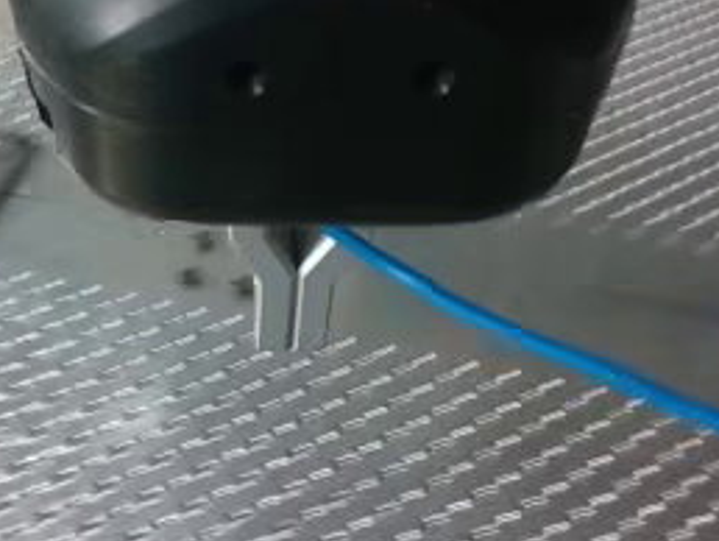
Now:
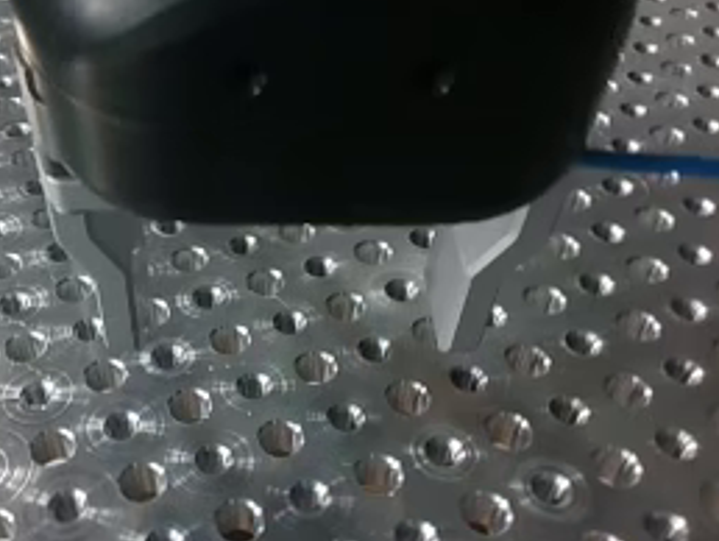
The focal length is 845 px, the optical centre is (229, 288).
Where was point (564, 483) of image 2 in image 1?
out of view
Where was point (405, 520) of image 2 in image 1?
out of view
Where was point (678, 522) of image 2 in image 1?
out of view
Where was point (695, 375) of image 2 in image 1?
out of view
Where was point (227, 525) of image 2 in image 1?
out of view
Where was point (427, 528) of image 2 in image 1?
out of view
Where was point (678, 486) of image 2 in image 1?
out of view
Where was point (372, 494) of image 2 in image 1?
out of view
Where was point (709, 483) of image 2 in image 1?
out of view
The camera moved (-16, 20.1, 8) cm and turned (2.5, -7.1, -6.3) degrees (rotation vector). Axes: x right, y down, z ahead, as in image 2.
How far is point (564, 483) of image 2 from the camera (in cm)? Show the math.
Same point in image 1: out of view, so can't triangulate
Estimated depth ≈ 16.0 cm
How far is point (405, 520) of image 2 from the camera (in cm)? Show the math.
Same point in image 1: out of view, so can't triangulate
Estimated depth ≈ 15.5 cm
